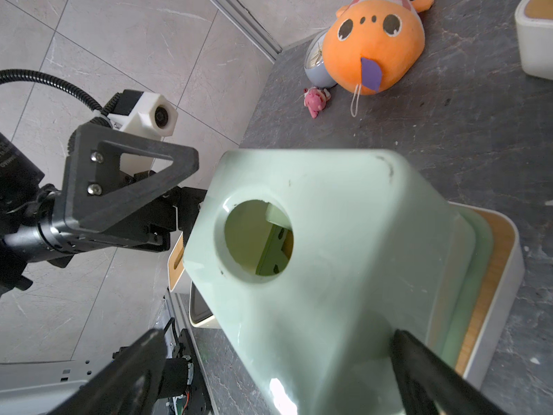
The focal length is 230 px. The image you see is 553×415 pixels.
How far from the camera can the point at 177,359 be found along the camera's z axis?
484 mm

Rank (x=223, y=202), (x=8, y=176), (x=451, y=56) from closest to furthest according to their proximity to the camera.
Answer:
(x=223, y=202) < (x=8, y=176) < (x=451, y=56)

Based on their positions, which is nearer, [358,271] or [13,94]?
[358,271]

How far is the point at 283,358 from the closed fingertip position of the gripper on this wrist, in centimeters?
0.6

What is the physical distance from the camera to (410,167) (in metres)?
0.086

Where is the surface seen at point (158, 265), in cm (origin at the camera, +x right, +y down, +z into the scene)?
(-36.0, 16.4, 71.6)

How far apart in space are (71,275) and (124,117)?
0.600 meters

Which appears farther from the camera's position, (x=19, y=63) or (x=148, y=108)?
(x=19, y=63)

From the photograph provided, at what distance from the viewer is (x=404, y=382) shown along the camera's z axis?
8.4cm

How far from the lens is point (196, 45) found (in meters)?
0.615

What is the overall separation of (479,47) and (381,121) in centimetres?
12.0

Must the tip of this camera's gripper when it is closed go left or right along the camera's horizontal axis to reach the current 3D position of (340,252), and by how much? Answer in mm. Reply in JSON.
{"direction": "right", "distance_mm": 22}

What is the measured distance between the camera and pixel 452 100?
10.38 inches

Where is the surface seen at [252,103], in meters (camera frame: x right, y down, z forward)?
(-0.076, -0.302, 0.731)

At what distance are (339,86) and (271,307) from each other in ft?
1.378

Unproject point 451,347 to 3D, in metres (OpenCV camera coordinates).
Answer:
(0.096, 0.071, 0.125)

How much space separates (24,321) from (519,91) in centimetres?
99.4

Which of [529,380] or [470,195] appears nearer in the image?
[529,380]

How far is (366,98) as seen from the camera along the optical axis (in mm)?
363

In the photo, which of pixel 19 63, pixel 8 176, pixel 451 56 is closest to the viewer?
pixel 8 176

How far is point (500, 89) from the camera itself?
23.2 cm

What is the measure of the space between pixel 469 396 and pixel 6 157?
0.298 m

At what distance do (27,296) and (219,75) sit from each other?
0.707 m

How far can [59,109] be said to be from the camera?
0.515m

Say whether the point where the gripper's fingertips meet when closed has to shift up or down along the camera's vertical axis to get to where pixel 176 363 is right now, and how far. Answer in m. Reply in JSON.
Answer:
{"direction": "down", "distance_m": 0.244}

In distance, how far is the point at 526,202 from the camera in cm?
19.2

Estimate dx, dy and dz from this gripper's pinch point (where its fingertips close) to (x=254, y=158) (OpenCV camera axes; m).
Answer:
(-0.017, -0.080, 0.058)
